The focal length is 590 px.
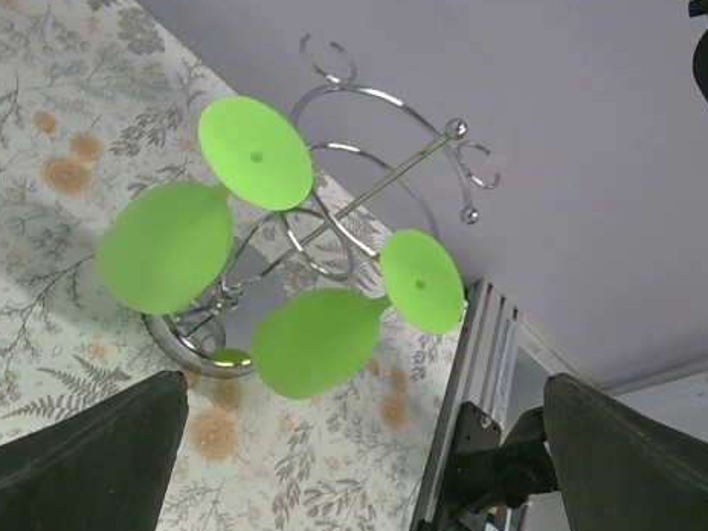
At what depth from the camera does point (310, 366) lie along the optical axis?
45.7 cm

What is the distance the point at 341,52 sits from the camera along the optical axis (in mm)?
697

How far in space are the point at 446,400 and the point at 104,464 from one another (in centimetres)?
65.6

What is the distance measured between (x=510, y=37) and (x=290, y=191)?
408 millimetres

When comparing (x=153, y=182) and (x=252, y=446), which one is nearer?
(x=252, y=446)

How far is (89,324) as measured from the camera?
496mm

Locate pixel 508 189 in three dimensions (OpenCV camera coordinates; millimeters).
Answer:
(201, -97, 772)

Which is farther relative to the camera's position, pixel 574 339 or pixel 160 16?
pixel 574 339

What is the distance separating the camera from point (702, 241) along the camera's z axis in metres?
0.730

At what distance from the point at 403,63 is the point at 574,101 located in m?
0.200

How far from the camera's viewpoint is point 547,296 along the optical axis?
2.861ft

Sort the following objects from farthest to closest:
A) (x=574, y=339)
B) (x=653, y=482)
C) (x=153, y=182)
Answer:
(x=574, y=339) > (x=153, y=182) > (x=653, y=482)

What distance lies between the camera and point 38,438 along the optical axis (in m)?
0.098

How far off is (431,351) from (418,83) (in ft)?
1.072

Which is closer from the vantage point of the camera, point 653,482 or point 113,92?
point 653,482

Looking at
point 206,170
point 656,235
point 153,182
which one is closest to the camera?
point 153,182

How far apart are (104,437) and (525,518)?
2.357 feet

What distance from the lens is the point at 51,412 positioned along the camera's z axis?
1.471 ft

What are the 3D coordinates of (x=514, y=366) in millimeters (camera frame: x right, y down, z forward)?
(233, 147, 842)

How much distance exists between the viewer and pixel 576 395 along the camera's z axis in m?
0.123

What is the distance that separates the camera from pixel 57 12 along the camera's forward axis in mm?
616

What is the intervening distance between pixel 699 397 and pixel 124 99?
1.978 ft

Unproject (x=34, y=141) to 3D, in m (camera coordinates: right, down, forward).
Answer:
(-0.282, -0.109, 0.539)
